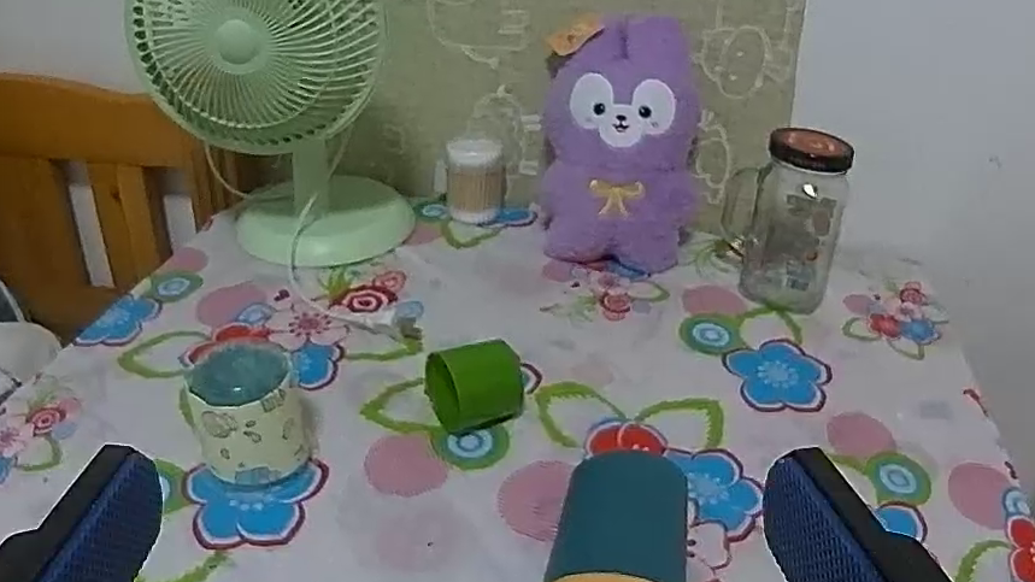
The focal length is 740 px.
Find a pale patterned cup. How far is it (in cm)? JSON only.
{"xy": [237, 412], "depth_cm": 37.8}
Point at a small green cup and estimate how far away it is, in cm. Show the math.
Position in the image: (472, 380)
Edges: (463, 343), (490, 430)
Span in the image = √((490 − 463)² + (430 − 343)²) = 91 px
Physical span ≈ 5.8 cm
Depth = focal length × physical span / span in the image = 740 × 5.8 / 91 = 47.2 cm
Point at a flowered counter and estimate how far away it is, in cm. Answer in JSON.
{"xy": [887, 383], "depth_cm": 48.7}
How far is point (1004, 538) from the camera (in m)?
0.34
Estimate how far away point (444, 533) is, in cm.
38.2
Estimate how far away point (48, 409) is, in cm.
45.7
